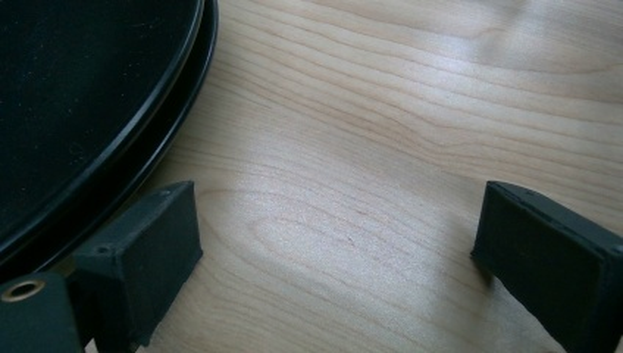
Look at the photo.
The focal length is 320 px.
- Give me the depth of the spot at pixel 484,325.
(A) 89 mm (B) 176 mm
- (A)
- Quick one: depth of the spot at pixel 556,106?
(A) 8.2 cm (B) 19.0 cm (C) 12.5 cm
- (C)
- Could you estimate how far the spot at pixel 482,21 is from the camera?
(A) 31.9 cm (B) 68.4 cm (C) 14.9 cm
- (C)
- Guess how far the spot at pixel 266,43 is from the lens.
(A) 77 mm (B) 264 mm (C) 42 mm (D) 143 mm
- (D)
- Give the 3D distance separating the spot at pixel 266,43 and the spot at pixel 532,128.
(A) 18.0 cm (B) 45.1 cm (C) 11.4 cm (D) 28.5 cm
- (C)
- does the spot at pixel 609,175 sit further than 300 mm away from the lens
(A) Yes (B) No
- (B)
